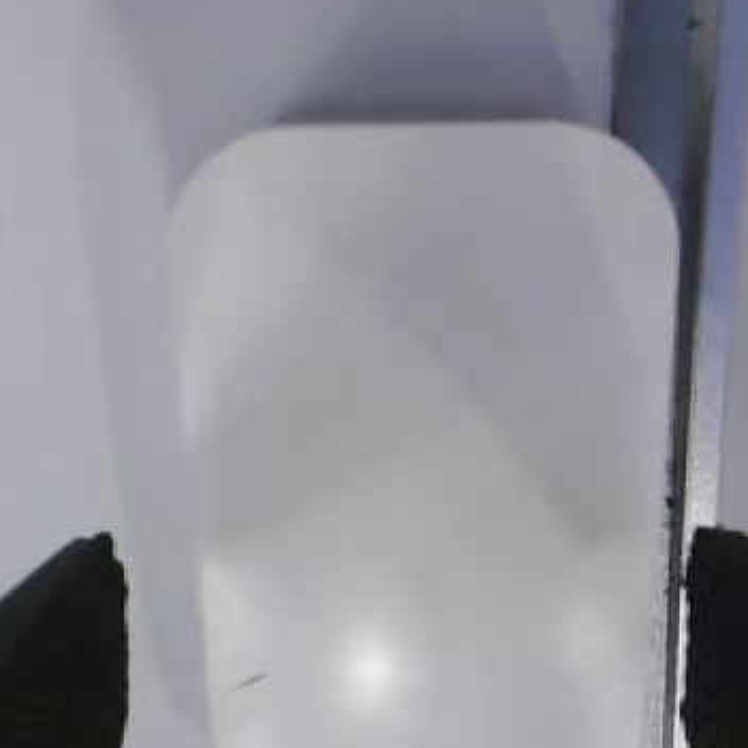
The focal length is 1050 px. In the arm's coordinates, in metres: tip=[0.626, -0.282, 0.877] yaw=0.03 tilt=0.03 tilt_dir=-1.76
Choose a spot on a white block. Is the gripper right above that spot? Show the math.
White block: pixel (419, 528)
Spot straight below the gripper: (402, 543)
Offset right in the image ≈ 0.002 m
Offset up in the image ≈ 0.002 m
Image right, in the arm's axes = (cos(yaw), sin(yaw)) = (cos(0.03), sin(0.03)) = (1.000, 0.030)
Image up, in the arm's axes = (-sin(yaw), cos(yaw)) = (-0.030, 1.000)
Move = offset right × image right + offset up × image up = 0.002 × (1.000, 0.030) + 0.002 × (-0.030, 1.000) = (0.002, 0.002) m
Target = tip + move = (0.626, -0.282) + (0.002, 0.002) = (0.628, -0.280) m
Distance to move = √(0.002² + 0.002²) = 0.003 m
Lined up (within 0.02 m)? 0.003 < 0.02, so yes
